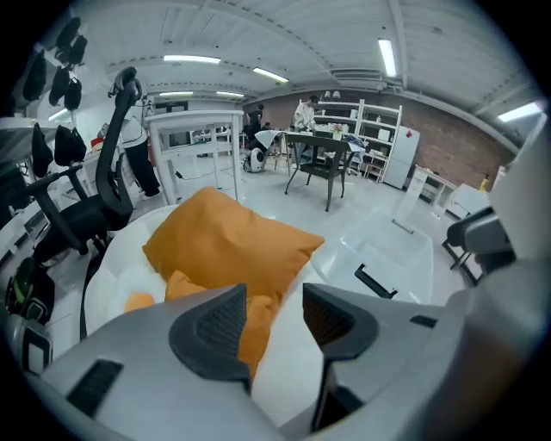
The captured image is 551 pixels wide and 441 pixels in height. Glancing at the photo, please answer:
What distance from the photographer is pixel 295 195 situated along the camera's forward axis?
5.044 ft

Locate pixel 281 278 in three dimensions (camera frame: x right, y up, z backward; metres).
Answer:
(0.015, -0.121, -0.259)

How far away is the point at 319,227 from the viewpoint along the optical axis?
1.05 m

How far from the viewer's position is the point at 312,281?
0.37 metres

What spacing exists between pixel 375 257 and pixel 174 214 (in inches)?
47.68

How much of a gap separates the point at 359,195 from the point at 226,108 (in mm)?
6364

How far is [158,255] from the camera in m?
0.32

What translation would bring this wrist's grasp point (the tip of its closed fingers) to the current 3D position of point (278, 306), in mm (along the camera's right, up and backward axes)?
(0, -133, -146)

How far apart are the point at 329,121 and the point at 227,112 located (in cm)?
422.9

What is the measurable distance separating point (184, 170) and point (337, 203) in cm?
302.2

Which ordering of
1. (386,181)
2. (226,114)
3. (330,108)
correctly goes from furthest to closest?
1. (330,108)
2. (386,181)
3. (226,114)

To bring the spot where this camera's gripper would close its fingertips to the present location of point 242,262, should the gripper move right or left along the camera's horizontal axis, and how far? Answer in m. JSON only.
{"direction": "left", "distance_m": 0.077}

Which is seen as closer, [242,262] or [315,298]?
[315,298]

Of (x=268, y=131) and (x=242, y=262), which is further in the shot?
(x=268, y=131)

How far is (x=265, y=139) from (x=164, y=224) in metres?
1.95

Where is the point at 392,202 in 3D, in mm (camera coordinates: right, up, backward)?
(1955, 307, -1726)

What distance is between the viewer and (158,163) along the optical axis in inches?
22.62

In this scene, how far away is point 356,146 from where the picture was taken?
1.08 meters

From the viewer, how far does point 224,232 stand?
0.31 meters

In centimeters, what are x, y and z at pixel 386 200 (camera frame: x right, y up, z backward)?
(187.2, 35.3, -178.5)

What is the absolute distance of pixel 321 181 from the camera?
2.15 metres

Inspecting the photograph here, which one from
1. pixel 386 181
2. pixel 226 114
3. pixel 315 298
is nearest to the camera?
pixel 315 298

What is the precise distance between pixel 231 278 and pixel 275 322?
168 millimetres

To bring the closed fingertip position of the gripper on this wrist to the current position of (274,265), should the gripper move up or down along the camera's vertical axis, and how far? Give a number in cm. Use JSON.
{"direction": "down", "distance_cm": 4.1}

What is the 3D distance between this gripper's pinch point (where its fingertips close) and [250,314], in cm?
9.7

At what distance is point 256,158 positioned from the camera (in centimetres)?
213.3

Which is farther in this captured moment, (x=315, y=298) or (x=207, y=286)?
(x=207, y=286)
